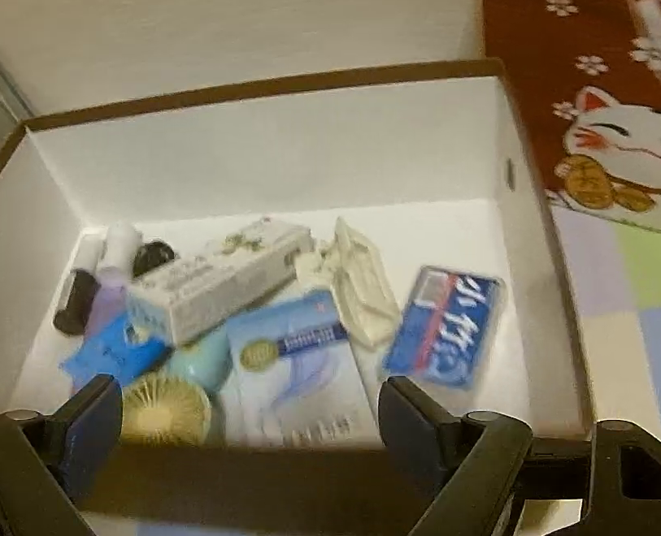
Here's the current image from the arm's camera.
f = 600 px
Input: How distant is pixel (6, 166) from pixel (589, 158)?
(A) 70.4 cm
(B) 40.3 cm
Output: (B)
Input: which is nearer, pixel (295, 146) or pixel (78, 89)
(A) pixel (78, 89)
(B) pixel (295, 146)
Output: (B)
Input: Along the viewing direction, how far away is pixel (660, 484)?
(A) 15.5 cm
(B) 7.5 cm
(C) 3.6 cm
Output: (B)
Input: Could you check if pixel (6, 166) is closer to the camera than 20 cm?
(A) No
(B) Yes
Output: (A)
